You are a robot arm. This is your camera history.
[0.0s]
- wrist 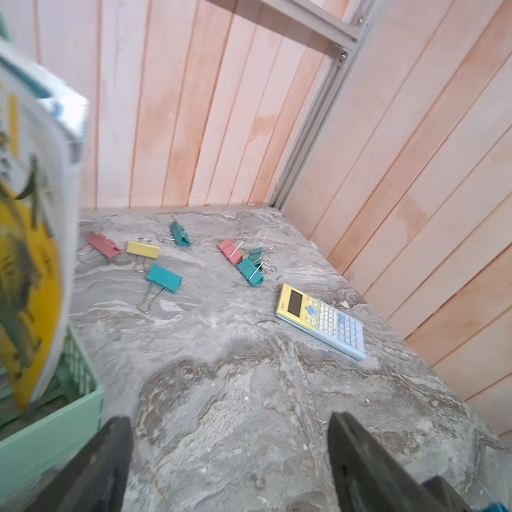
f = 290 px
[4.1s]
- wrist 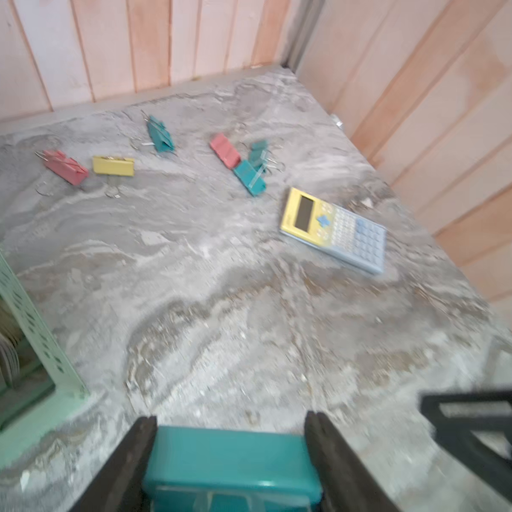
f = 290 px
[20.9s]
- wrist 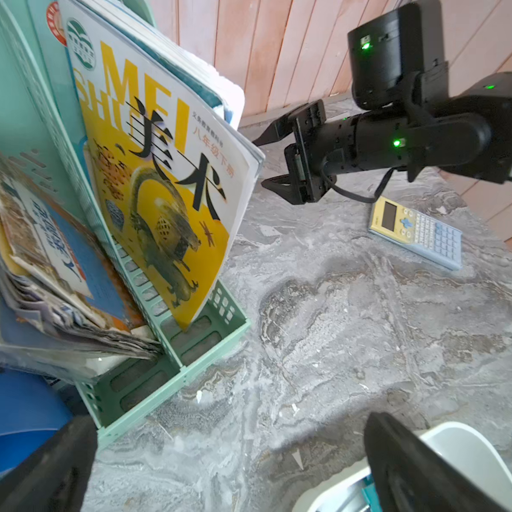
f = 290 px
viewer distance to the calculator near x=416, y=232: 49.2 cm
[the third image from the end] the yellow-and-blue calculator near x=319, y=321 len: 15.9 cm
